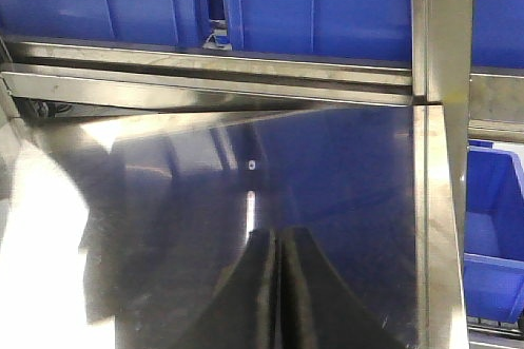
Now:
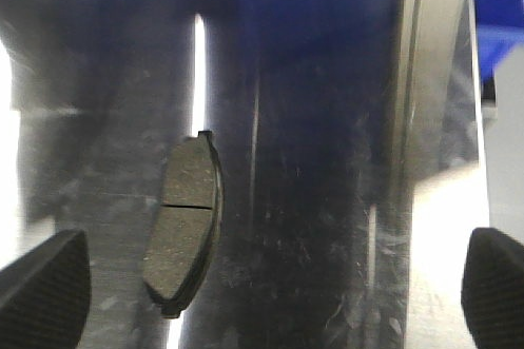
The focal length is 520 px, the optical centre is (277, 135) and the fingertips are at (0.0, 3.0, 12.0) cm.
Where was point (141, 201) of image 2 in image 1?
[197, 309]
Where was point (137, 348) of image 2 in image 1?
out of view
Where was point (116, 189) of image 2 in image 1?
[176, 301]
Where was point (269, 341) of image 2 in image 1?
out of view
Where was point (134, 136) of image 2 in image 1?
[192, 266]
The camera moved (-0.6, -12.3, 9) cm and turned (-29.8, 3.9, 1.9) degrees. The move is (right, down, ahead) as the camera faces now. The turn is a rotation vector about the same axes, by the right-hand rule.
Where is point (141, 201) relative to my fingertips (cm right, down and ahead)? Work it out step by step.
Match in image 1: (197, 309)
Lens distortion: small
With the camera's turn undone = (197, 309) rotated by (29.8, -3.9, -1.9) degrees = (164, 35)
Parallax in y = 35 - 201 = -166 px
Pixels from centre = 35 - 135 = -100 px
Depth = (focal length * move down - pixels from centre * move ahead) / parallax = (520 * (-12.3) - (-100) * 9) / (-166) = (-6396 - (-900)) / (-166) = -5496 / (-166) = 33.1 cm
Right of the camera = (x - centre x) * depth / focal length = (141 - 277) * 33.1 / 520 = -8.7 cm
Down from the camera = (y - centre y) * depth / focal length = (201 - 135) * 33.1 / 520 = 4.2 cm
Offset = (right, down, depth) - fingertips = (-8.7, 4.2, 33.1) - (0.0, 3.0, 12.0) = (-8.7, 1.2, 21.1) cm
If I closed now, would that point be between the fingertips? no
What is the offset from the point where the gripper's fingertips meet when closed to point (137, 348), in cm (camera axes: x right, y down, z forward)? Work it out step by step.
Match in image 1: out of view, so can't triangulate
Depth by eye: about 29.1 cm
Right of the camera: about -7.7 cm
Down from the camera: about 11.8 cm
Offset = (right, down, depth) - fingertips = (-7.7, 11.8, 29.1) - (0.0, 3.0, 12.0) = (-7.7, 8.8, 17.1) cm
If I closed now, would that point be between the fingertips? no
